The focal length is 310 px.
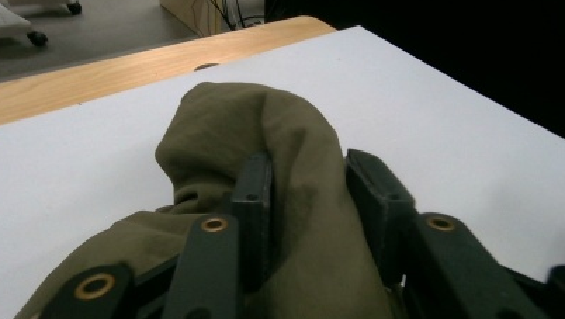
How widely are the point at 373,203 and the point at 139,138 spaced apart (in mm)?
220

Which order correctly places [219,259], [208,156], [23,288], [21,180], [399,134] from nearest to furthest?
1. [219,259]
2. [208,156]
3. [23,288]
4. [21,180]
5. [399,134]

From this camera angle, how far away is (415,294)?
0.070 metres

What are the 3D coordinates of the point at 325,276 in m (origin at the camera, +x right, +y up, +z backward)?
(0.010, -0.027, -0.070)

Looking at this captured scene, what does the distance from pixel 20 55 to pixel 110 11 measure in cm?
55.2

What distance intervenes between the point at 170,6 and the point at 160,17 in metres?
0.084

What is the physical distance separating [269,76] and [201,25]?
1370 mm

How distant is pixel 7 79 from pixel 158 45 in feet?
2.002

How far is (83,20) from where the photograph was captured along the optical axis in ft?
5.068

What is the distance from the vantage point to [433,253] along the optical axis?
6.2 centimetres

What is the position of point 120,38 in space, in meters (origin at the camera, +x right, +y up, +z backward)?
(-0.799, 0.595, -1.479)

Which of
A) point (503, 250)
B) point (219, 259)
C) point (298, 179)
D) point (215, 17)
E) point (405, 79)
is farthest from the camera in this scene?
point (215, 17)

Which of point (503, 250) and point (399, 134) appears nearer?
point (503, 250)

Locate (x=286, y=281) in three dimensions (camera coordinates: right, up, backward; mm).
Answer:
(1, -29, -72)

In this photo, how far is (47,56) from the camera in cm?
129.6

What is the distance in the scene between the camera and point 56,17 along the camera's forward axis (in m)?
1.526

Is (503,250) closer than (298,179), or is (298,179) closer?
(298,179)

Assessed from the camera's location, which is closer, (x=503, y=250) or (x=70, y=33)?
(x=503, y=250)

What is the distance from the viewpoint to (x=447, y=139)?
31.1 centimetres

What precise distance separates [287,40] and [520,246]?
14.49 inches

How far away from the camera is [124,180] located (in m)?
0.217

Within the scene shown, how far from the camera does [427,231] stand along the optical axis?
2.68 inches

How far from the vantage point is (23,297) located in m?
0.158
